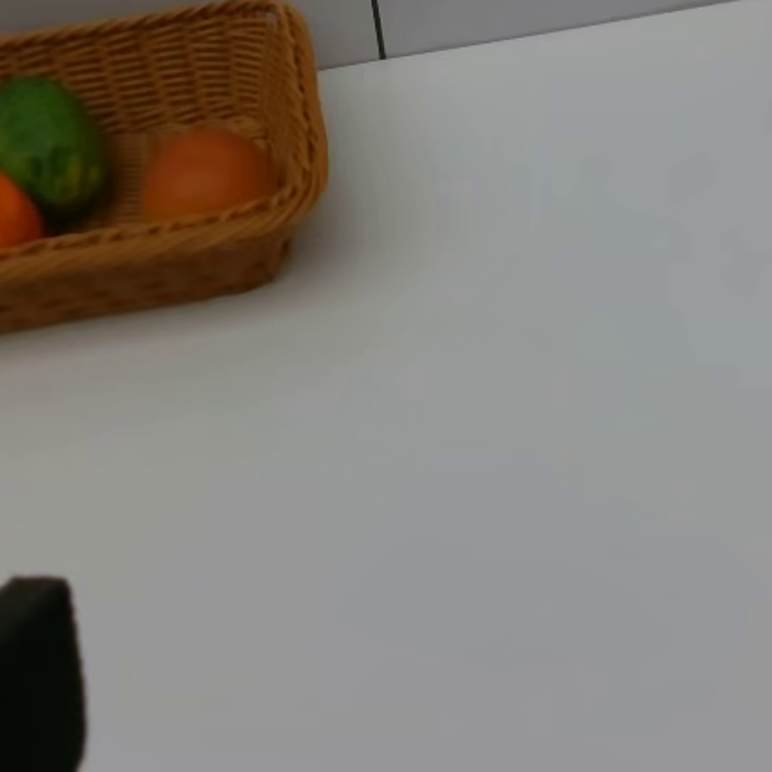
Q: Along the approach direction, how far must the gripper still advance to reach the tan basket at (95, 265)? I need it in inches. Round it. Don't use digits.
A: fourteen inches
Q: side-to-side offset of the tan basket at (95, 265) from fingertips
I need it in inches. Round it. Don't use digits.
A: left: six inches
